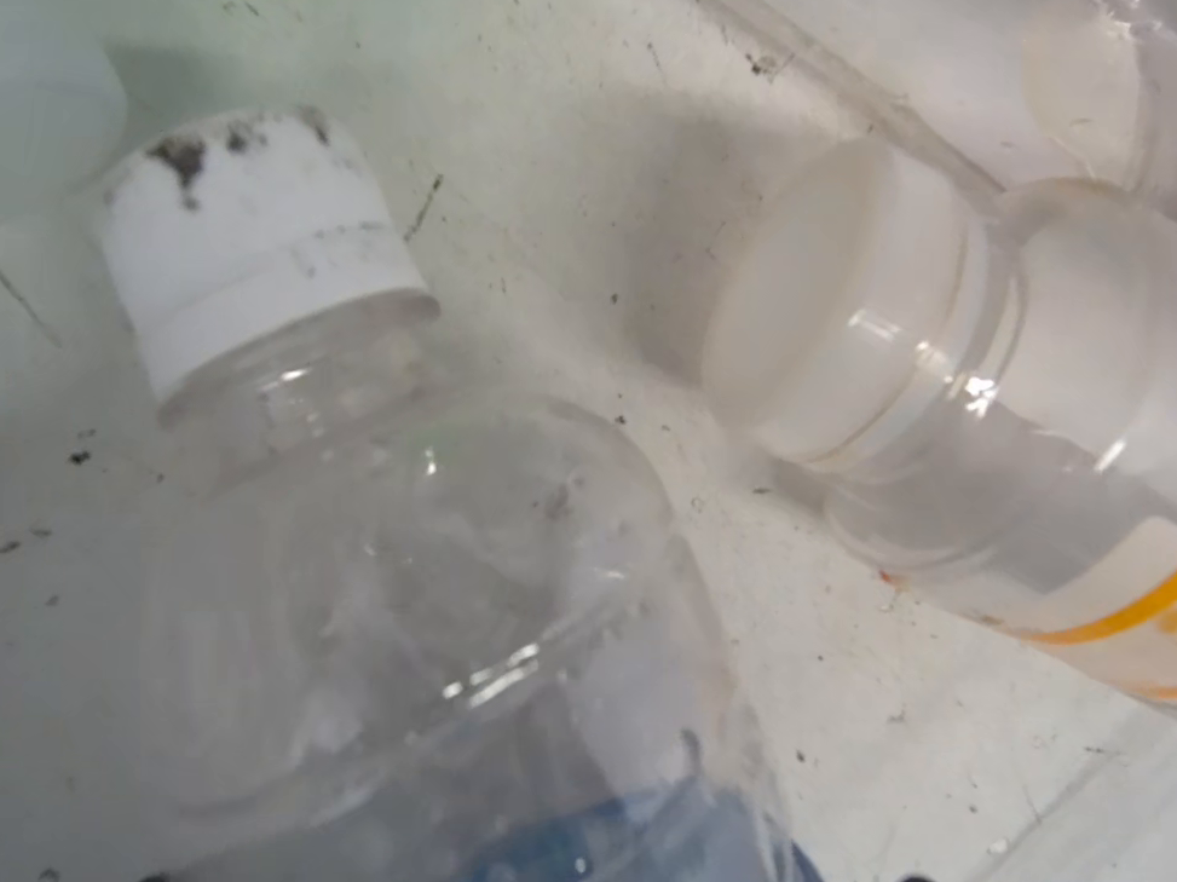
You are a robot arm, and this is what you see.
(1) How much length does the white cap at [255, 236] have? Roughly is fine.
Solution: ~3 cm
(2) Please tell me the depth of the white cap at [255, 236] as seen from the camera. Roughly is fine.
Solution: ~8 cm
